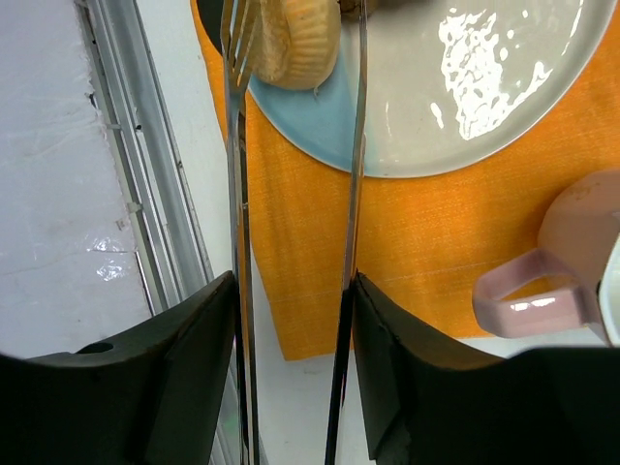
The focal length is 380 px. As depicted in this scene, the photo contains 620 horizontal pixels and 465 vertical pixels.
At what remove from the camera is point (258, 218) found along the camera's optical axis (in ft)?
0.853

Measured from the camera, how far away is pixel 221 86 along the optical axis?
25.3cm

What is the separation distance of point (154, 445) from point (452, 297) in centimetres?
20.0

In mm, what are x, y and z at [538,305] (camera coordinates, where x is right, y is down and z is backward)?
(84, 25, -138)

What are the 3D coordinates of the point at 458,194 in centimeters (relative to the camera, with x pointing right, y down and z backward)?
(8.8, -2.6, -22.5)

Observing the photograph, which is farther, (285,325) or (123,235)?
(123,235)

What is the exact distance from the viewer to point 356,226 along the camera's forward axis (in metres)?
0.242

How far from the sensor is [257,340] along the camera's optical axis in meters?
0.282

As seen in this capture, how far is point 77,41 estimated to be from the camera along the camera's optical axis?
0.282 metres

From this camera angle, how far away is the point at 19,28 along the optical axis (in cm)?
29.5

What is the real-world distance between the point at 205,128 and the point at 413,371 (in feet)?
0.803

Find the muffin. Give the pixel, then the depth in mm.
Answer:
[295, 39], 186 mm

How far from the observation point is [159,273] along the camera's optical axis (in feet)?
0.987

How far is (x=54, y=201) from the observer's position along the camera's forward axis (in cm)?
31.3

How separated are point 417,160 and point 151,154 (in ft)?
0.636

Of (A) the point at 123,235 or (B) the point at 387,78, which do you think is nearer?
(B) the point at 387,78

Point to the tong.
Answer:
[237,194]

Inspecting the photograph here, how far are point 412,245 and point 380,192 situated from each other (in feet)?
0.127
